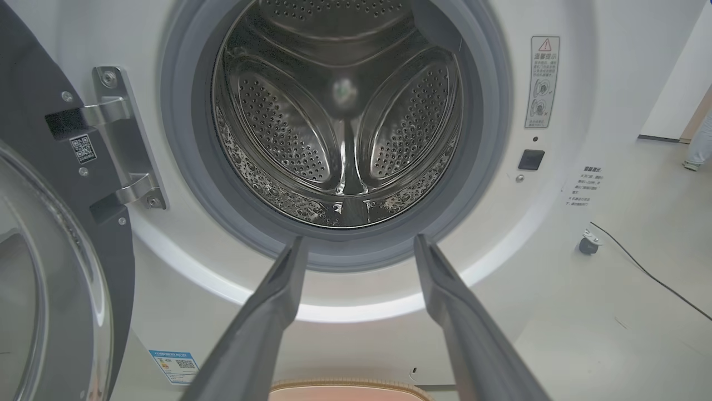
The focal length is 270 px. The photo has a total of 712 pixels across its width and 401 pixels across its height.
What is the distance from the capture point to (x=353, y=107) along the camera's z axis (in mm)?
552

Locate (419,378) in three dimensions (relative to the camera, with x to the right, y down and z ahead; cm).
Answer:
(11.8, 31.3, 51.1)

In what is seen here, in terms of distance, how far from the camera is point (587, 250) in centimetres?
90.1

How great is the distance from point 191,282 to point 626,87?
18.63 inches

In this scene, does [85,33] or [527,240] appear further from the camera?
[527,240]

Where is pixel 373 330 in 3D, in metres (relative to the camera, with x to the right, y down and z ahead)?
(0.024, 0.176, 0.408)

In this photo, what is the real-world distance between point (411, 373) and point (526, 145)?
44.2 centimetres

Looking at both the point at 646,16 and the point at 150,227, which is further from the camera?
the point at 150,227

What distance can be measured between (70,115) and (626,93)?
0.451 metres

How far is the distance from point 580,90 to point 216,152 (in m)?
0.354

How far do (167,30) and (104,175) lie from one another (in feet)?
0.432

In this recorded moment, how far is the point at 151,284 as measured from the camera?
0.314m

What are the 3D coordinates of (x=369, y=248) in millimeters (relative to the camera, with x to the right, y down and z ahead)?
(14, 42, 328)

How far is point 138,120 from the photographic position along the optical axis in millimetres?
240

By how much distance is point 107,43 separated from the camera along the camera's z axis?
0.208m

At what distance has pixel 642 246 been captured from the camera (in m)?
0.951

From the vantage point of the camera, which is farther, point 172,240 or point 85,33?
point 172,240

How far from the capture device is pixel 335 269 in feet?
1.118

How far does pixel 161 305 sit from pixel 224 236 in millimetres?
141

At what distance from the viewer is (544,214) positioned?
289mm

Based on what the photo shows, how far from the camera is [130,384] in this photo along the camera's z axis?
470mm
